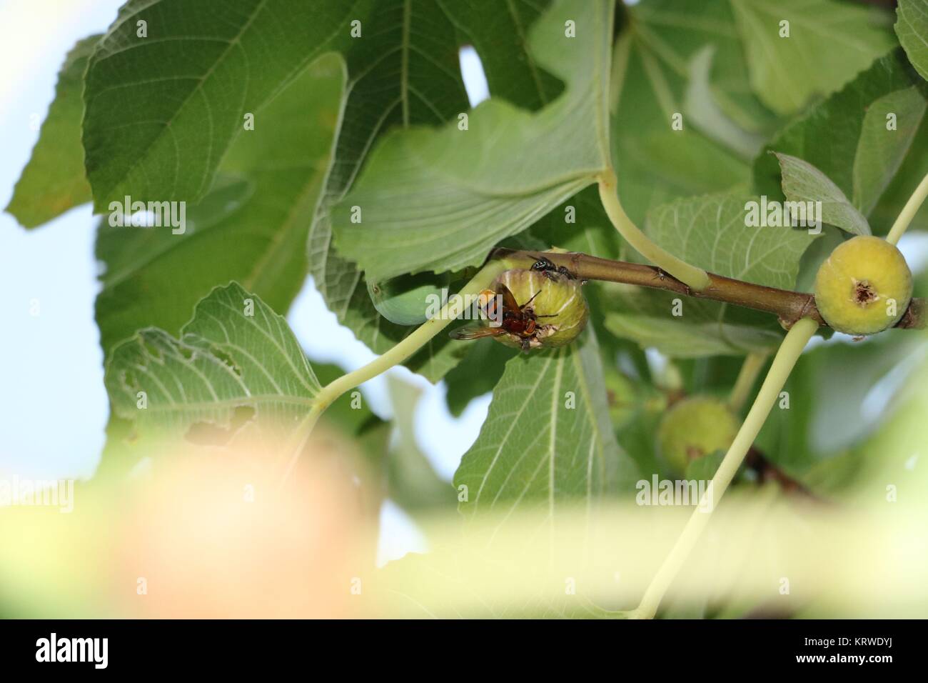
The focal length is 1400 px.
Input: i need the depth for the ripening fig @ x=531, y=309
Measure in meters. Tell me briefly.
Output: Estimated at 0.388 metres.
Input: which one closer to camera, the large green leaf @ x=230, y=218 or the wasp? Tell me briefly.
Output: The wasp is closer to the camera.
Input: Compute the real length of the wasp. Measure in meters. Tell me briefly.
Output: That's around 0.029 metres.
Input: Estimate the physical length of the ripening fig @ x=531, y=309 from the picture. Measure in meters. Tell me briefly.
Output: About 0.038 metres, I think.
